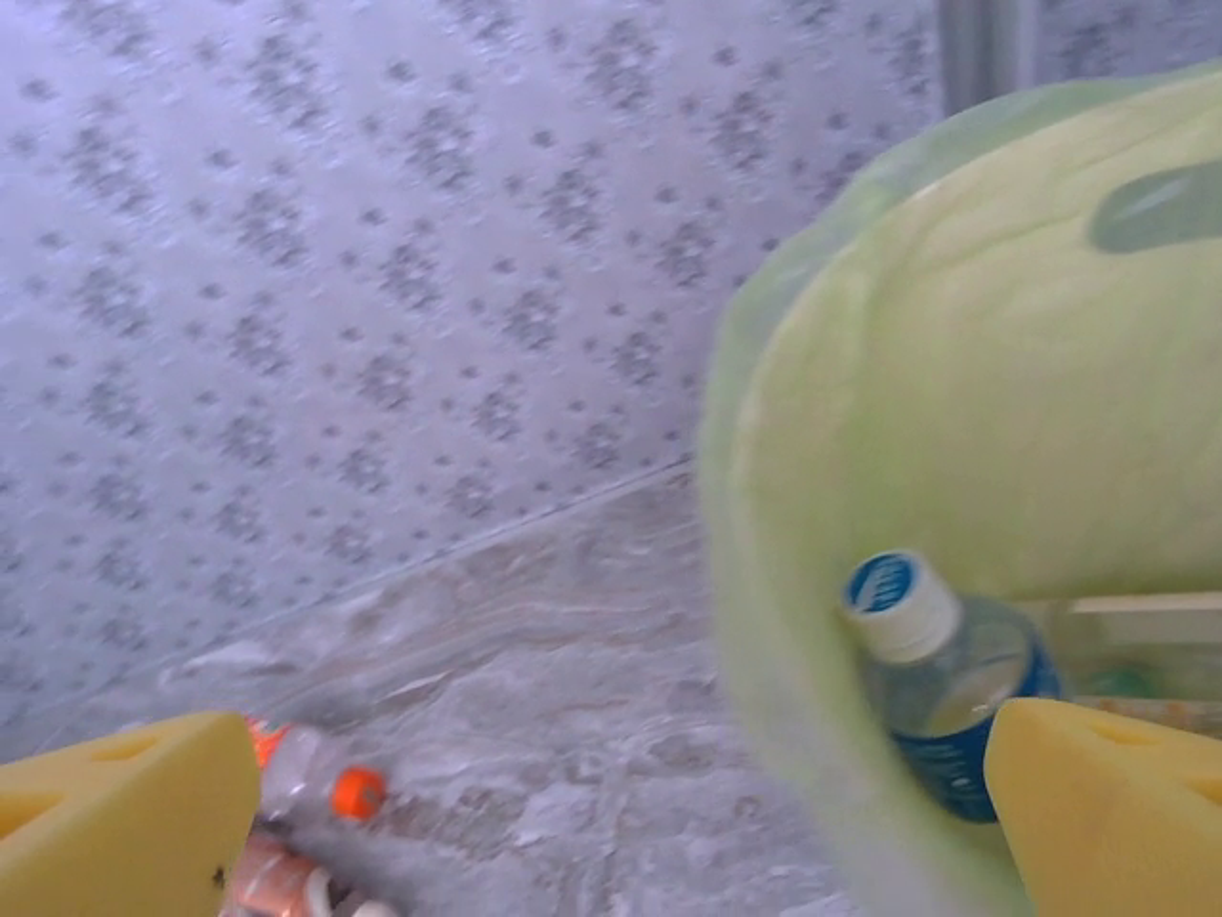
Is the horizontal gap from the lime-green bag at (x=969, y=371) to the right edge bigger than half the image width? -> No.
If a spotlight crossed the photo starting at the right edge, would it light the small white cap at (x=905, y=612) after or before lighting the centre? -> Before.
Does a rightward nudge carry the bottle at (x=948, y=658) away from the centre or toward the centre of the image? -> Away from the centre.
